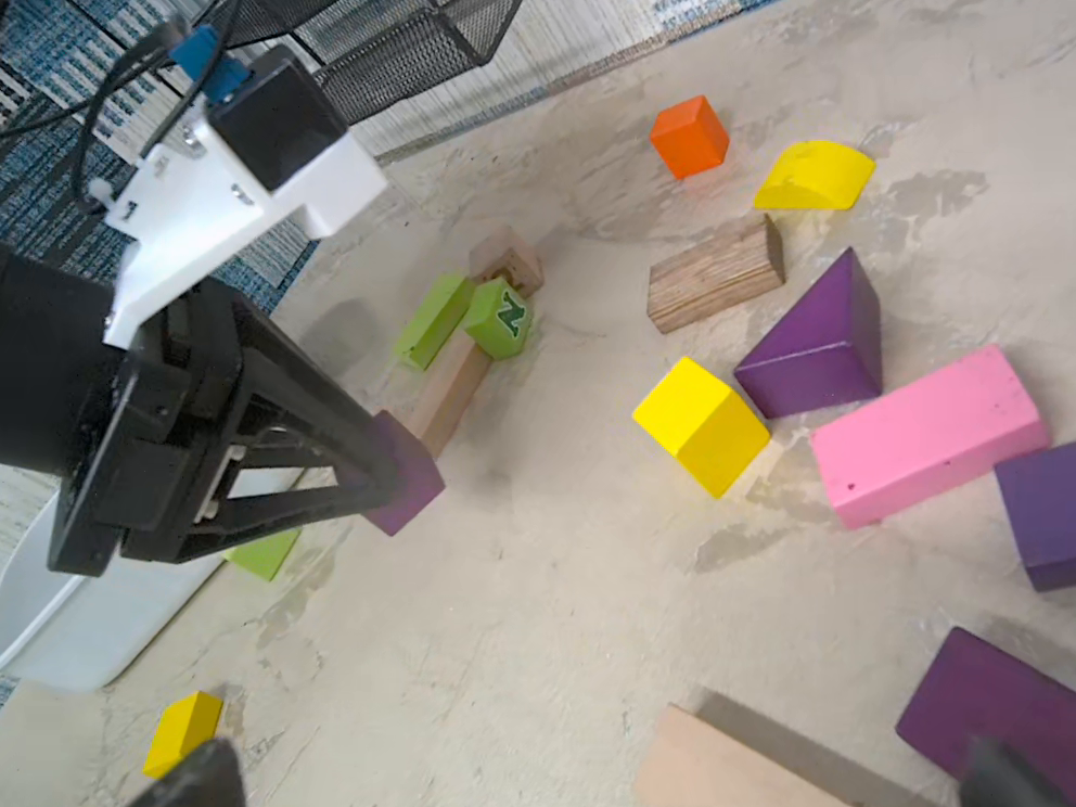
<question>If we cropped this photo down to only its right half, would the pink bar @ (937, 431) still be in it?</question>
<answer>Yes.</answer>
<question>If this photo were printed on thin paper and viewed from the back against a light, which side would the pink bar @ (937, 431) be on, left or right?</question>
<answer>Left.</answer>
